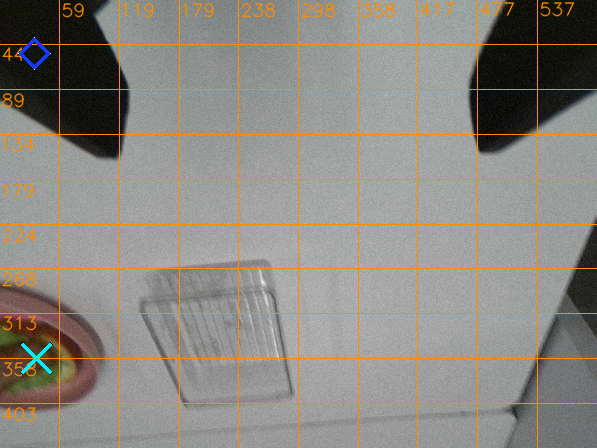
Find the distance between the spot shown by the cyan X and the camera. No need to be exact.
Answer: approx. 510 mm
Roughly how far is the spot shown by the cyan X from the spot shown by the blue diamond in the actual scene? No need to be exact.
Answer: approx. 515 mm
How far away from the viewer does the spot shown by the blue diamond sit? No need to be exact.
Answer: approx. 84 mm
